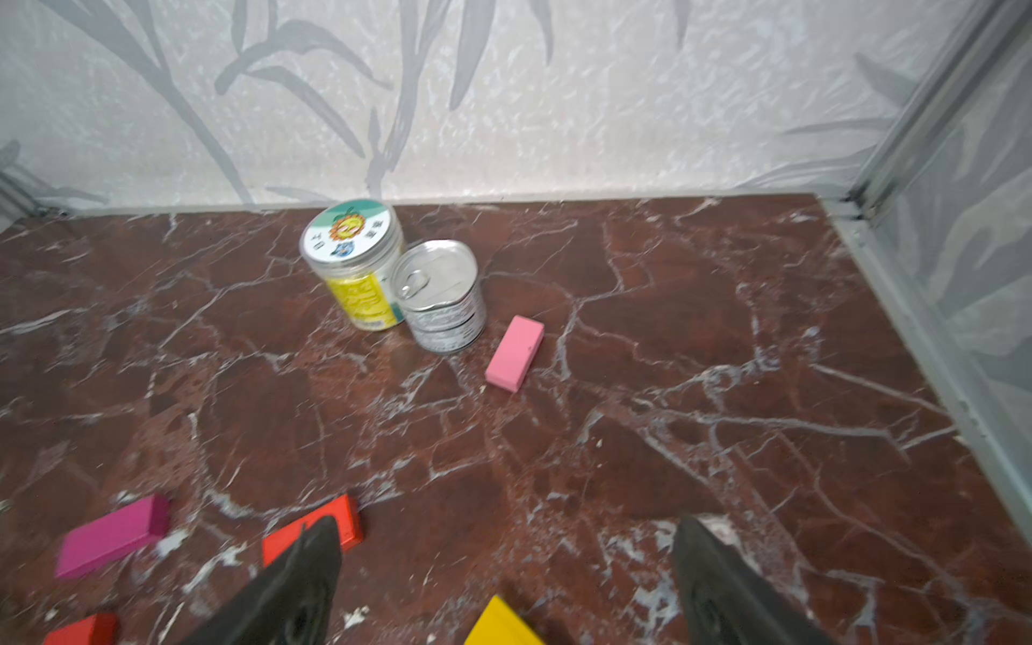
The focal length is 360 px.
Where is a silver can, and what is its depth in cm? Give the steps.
Pixel: (435, 274)
Edges: (419, 244), (466, 345)
Span in the image = sqrt((466 - 419)**2 + (345 - 244)**2) = 111 px
Physical span ~ 9.4 cm
Distance = focal length * physical span / span in the image = 360 * 9.4 / 111 = 30.5 cm
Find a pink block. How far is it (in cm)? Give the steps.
Pixel: (134, 527)
Edges: (102, 517), (120, 557)
Span in the image = sqrt((120 - 102)**2 + (557 - 517)**2) = 44 px
Physical span ~ 3.3 cm
Distance = focal length * physical span / span in the image = 360 * 3.3 / 44 = 27.0 cm
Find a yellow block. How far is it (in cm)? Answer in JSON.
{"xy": [507, 625], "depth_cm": 21.0}
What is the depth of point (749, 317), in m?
0.324
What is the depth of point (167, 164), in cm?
51.0
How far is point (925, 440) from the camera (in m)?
0.254
